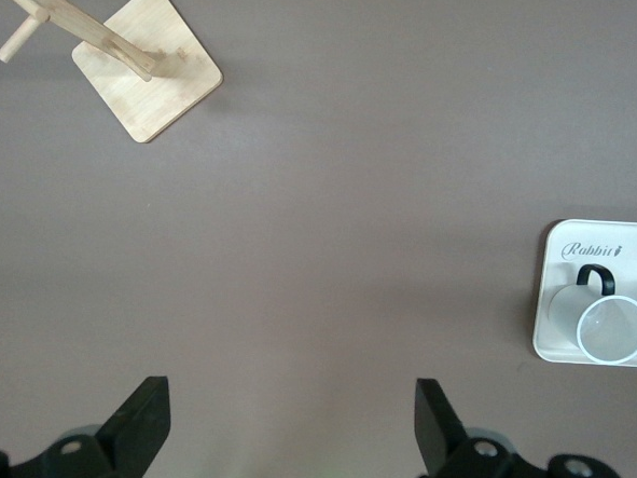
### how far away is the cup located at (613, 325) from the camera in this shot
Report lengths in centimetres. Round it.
Around 60 centimetres

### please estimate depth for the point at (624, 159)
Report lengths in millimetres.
Around 598 millimetres

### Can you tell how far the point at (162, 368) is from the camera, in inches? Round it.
Around 26 inches

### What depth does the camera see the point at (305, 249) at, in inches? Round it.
Around 25 inches

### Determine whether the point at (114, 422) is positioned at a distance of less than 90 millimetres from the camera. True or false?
False

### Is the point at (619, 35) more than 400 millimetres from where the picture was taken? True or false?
True

